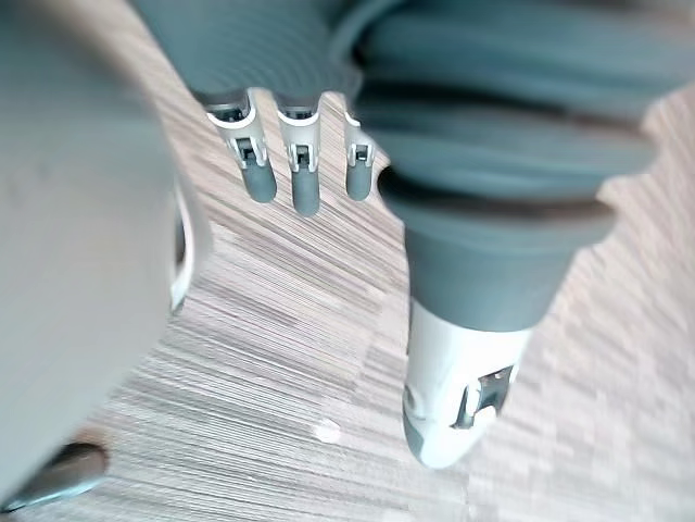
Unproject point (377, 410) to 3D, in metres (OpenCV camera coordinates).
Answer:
(0.044, 0.292, 0.679)

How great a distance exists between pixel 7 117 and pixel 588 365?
144.1 cm

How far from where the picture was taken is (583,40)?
0.039 m

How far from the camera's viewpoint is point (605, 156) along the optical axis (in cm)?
4.8

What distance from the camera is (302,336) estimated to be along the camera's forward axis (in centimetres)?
61.8

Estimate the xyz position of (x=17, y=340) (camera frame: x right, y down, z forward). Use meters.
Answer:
(-0.110, 0.023, 0.106)

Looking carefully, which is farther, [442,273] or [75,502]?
[75,502]

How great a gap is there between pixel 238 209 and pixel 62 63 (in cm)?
48.2

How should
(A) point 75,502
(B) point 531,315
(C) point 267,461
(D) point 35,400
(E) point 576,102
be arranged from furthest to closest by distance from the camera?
(C) point 267,461 > (A) point 75,502 > (D) point 35,400 > (B) point 531,315 > (E) point 576,102

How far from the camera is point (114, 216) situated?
135 millimetres

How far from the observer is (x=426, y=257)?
6.1 centimetres

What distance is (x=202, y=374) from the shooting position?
52.2 cm

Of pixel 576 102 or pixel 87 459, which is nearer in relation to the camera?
pixel 576 102

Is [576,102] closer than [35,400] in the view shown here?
Yes

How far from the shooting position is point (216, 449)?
1.694 ft

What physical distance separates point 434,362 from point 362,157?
10.9 centimetres

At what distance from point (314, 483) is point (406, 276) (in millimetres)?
453

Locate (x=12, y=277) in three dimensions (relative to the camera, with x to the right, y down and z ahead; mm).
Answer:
(-106, 3, 100)

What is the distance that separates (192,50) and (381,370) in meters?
0.690

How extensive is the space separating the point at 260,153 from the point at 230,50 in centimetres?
9.0

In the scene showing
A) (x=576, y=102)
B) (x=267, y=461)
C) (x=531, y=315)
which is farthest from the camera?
(x=267, y=461)

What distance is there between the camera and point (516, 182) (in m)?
0.049

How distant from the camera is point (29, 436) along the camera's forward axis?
0.121 metres
